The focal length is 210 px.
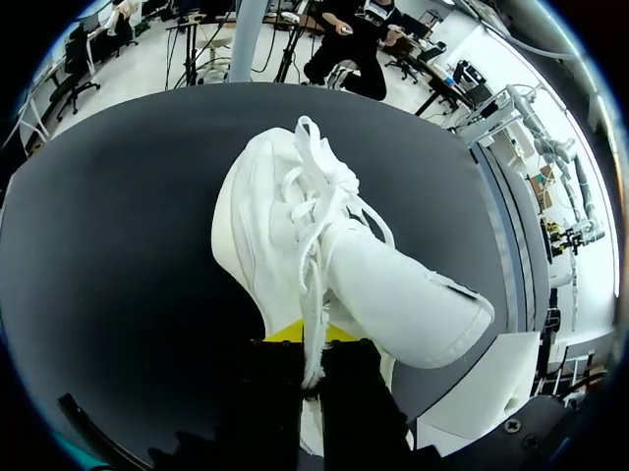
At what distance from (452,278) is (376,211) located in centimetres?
20.9

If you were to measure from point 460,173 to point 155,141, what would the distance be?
0.724 m

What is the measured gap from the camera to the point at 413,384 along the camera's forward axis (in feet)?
0.797

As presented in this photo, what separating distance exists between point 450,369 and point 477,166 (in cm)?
71.0

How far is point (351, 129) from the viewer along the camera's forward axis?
0.351 meters

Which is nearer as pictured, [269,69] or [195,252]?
[195,252]

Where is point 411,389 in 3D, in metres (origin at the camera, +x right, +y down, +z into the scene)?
(0.157, 0.236, 0.239)

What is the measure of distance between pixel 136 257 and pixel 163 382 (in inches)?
5.89

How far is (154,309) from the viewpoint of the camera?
0.565 feet

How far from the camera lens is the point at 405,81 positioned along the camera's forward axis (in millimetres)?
2528

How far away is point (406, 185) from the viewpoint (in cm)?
35.2

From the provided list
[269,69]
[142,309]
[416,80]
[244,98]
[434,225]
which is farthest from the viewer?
[416,80]

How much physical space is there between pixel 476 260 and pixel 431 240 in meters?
0.185

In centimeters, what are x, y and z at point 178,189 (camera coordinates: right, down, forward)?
(-17.0, -6.5, 21.8)

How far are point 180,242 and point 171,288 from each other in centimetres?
5.4

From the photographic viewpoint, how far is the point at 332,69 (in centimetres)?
107.3

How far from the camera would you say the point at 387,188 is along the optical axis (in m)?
0.331

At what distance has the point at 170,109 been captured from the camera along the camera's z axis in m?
0.243

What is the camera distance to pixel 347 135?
341 mm

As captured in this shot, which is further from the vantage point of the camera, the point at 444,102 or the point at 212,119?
the point at 444,102

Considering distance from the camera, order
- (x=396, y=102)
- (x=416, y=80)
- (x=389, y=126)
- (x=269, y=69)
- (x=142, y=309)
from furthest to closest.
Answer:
(x=416, y=80) > (x=396, y=102) > (x=269, y=69) > (x=389, y=126) > (x=142, y=309)

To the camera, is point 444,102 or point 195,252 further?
point 444,102

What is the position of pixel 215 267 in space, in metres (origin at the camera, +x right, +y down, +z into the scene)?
(-0.106, 0.029, 0.210)
